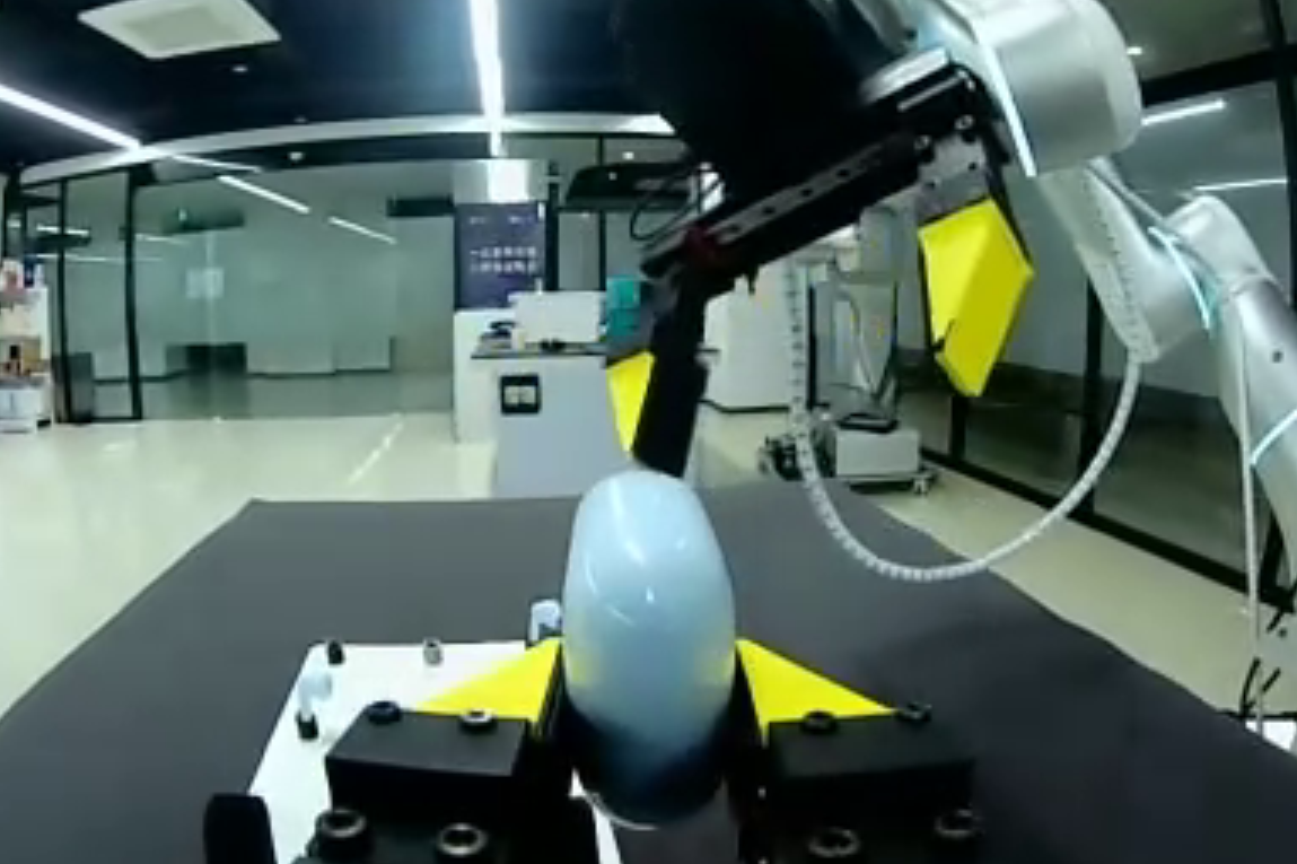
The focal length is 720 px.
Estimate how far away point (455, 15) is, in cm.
353.6
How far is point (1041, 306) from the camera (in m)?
3.052
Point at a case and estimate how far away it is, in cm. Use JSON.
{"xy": [651, 625], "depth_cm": 9.1}
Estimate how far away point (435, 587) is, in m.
0.525
